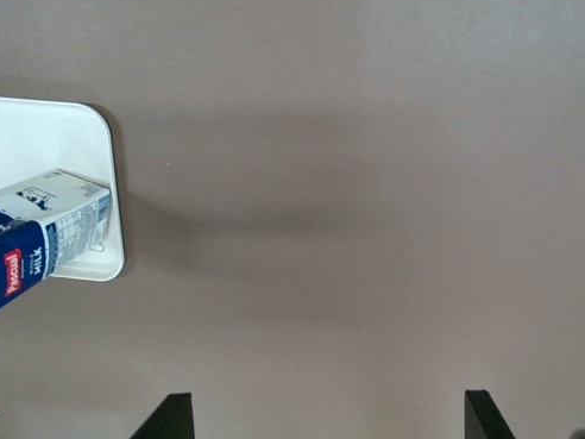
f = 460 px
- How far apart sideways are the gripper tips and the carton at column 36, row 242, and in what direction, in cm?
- 29.5cm left
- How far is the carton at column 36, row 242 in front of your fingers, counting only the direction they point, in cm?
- 27.7cm
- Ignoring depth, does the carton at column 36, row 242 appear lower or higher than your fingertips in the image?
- higher
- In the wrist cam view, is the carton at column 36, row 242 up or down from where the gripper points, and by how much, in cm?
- 1.8cm up
